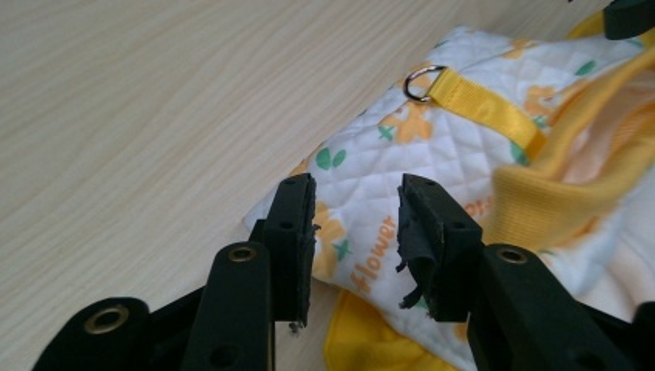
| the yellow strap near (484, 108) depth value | 15 centimetres |
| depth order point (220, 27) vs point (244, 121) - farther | Point (220, 27) |
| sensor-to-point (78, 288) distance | 15 centimetres |
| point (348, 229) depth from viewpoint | 13 centimetres |
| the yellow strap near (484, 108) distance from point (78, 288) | 20 centimetres |
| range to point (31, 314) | 15 centimetres |
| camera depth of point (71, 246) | 16 centimetres |
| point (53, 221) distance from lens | 17 centimetres |
